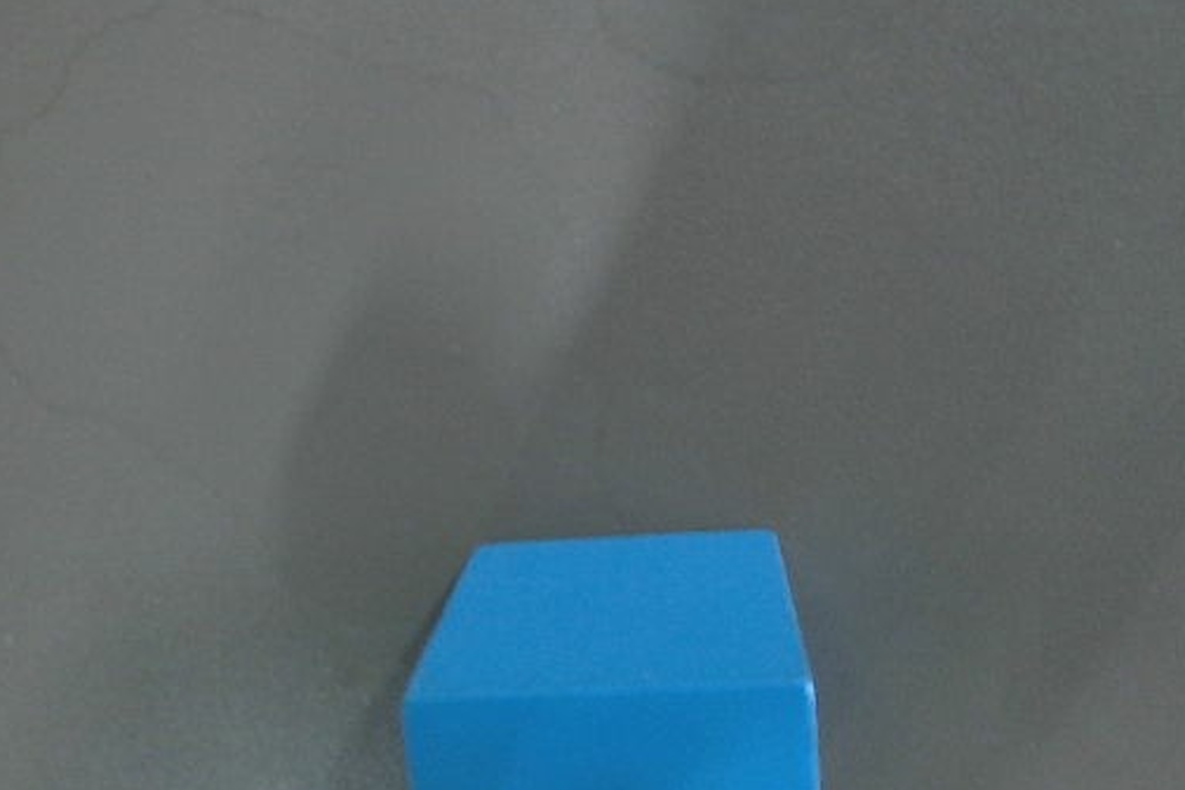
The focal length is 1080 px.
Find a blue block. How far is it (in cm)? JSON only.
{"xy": [610, 715], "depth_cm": 12.6}
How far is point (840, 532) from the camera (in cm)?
17.3
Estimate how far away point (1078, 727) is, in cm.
17.6
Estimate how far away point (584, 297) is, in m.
0.169
